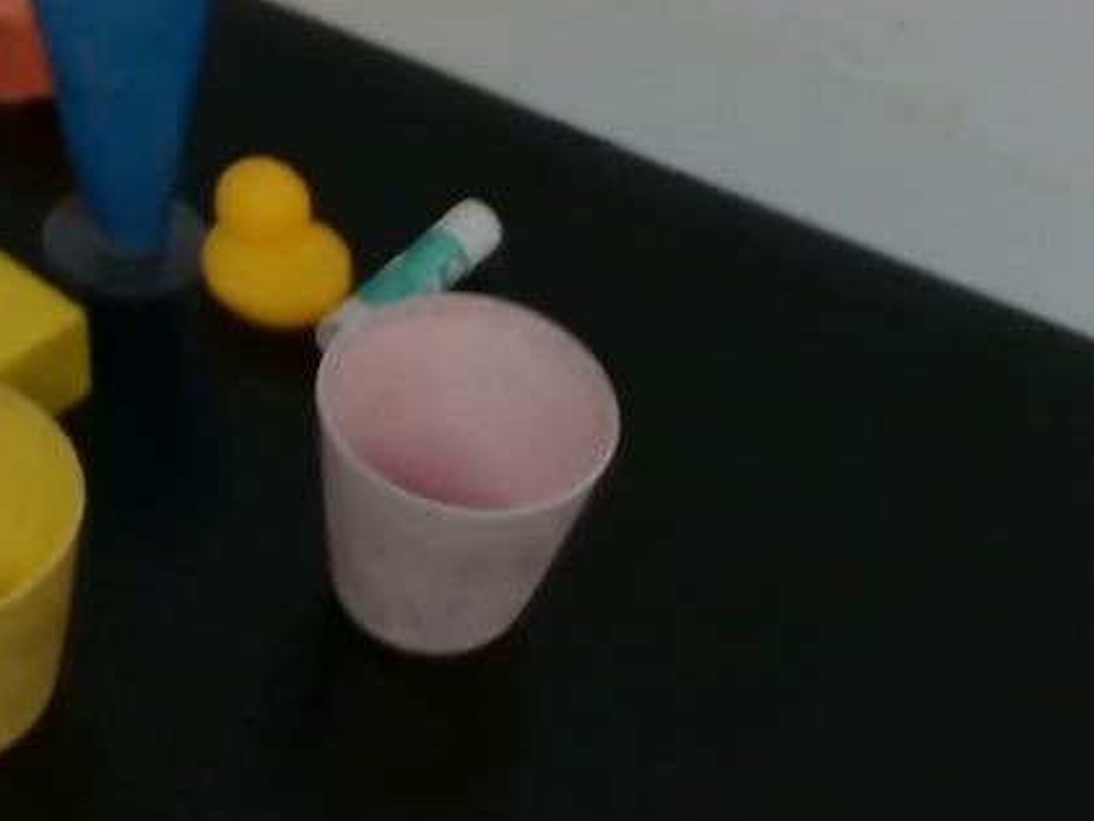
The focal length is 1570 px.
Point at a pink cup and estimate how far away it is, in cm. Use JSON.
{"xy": [469, 416], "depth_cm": 47.9}
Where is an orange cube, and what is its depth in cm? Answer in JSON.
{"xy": [14, 50], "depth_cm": 58.7}
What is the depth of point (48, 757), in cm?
43.2
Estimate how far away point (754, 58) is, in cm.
65.3
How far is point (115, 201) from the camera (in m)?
0.54
